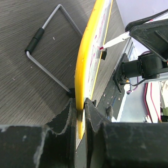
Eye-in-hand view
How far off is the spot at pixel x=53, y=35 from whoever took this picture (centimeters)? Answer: 25.4 centimeters
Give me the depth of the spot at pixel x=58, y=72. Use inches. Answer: 9.8 inches
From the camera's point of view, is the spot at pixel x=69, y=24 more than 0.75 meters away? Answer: No
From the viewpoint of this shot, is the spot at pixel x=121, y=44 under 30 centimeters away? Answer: No
